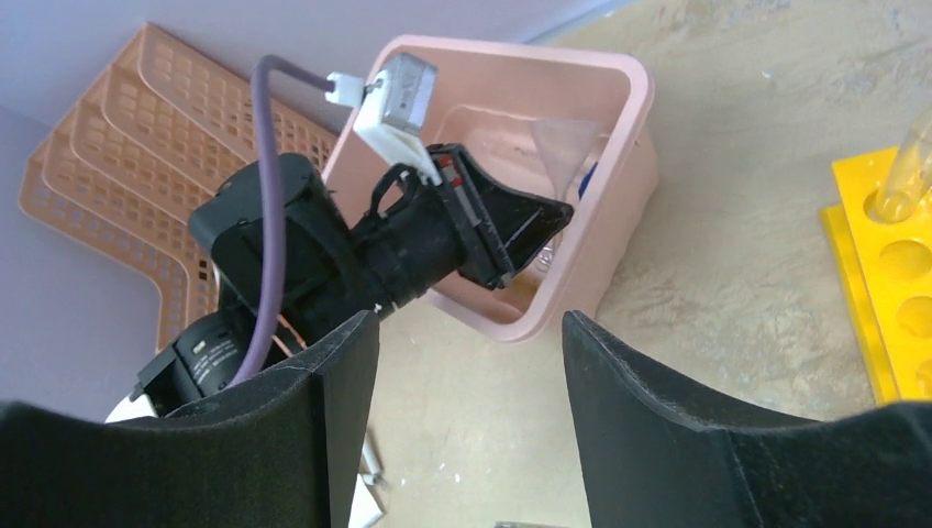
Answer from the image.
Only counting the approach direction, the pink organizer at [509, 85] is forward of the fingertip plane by 31.6 centimeters.
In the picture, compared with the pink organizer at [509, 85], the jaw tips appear lower.
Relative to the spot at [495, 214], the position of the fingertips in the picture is lower.
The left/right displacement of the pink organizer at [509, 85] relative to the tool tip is 3.3 centimeters right.
